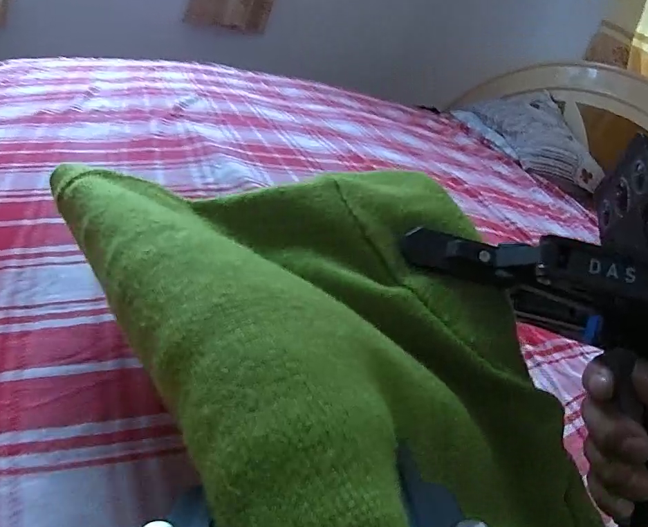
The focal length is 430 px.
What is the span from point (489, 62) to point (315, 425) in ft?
7.137

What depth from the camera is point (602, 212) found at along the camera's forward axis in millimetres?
216

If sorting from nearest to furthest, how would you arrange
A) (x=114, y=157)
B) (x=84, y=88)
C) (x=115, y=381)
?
(x=115, y=381), (x=114, y=157), (x=84, y=88)

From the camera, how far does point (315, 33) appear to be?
1.983 meters

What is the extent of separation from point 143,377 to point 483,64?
2157mm

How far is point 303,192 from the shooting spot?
0.223m

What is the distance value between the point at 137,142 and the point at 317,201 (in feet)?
1.186

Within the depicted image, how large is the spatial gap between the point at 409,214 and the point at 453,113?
161.6 cm

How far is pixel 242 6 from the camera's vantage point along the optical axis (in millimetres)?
1701

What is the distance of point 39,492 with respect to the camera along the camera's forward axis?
13.0cm

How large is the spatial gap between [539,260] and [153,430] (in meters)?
0.188

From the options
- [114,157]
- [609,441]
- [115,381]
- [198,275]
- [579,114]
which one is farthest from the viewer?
[579,114]

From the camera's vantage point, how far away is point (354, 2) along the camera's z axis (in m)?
1.934

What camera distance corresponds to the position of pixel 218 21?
5.656 feet

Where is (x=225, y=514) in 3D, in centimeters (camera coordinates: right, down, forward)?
(-2.0, 5.1, 7.4)

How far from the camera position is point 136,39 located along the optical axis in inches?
66.89

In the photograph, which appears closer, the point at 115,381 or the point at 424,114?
the point at 115,381

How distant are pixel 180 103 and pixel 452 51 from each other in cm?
189.7

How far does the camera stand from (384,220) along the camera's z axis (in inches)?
8.51

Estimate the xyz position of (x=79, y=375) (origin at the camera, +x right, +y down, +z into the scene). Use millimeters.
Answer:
(-131, 55, 193)

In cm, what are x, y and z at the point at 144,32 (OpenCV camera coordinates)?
(-83.3, -115.8, 169.5)

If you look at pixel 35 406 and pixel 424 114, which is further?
pixel 424 114
